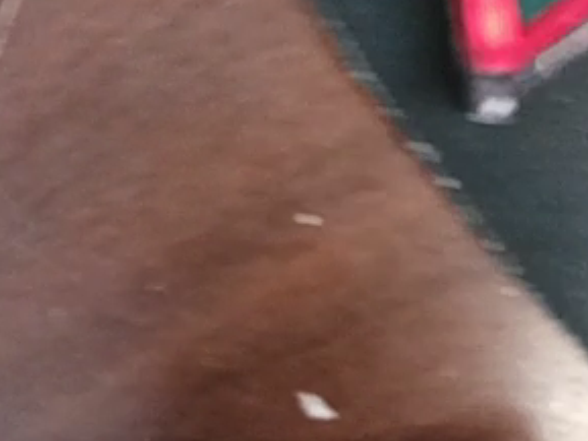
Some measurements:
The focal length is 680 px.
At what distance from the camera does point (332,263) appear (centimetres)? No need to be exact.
8cm
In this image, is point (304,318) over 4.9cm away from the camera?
yes
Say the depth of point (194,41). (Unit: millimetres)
79mm
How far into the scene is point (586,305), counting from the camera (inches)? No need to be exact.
3in
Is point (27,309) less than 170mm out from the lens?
yes
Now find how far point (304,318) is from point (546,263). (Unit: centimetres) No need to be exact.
3cm
